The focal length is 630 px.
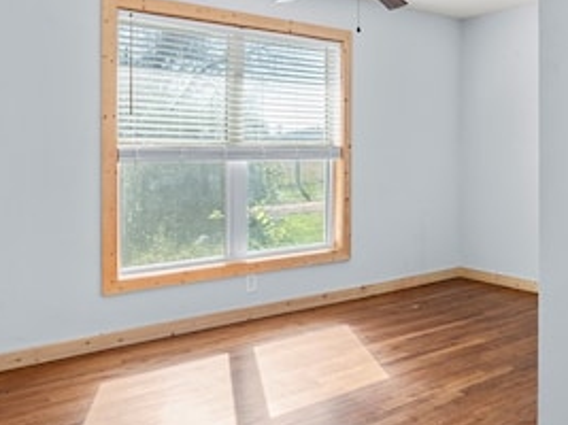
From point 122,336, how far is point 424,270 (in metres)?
2.81

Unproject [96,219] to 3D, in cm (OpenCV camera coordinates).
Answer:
(-113, 2, 403)

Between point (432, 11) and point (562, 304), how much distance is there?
3.82 m

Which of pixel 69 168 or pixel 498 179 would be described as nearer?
pixel 69 168

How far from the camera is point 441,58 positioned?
5646mm

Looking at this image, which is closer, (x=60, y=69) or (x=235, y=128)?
(x=60, y=69)

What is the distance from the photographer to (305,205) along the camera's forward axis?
507cm

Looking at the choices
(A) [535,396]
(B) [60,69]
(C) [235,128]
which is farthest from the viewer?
(C) [235,128]

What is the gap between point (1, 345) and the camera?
3.79 metres

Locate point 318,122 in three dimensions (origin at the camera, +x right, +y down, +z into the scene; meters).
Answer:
(0.29, -0.75, 5.03)

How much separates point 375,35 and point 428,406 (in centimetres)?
322

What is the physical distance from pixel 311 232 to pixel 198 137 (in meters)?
1.29

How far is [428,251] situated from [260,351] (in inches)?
94.1

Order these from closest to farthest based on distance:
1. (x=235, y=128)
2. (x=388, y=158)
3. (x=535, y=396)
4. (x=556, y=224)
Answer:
(x=556, y=224)
(x=535, y=396)
(x=235, y=128)
(x=388, y=158)

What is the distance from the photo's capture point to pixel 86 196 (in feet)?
13.1

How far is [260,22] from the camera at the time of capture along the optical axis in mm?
4505

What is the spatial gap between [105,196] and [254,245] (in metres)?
1.21

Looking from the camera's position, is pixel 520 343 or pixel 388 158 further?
pixel 388 158

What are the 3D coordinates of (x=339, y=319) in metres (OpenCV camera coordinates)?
(0.42, 0.76, 4.65)

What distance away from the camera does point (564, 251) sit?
7.59ft

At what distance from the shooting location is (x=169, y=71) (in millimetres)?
4257

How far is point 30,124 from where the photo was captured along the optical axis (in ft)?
12.3

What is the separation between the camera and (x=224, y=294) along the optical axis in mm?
4580
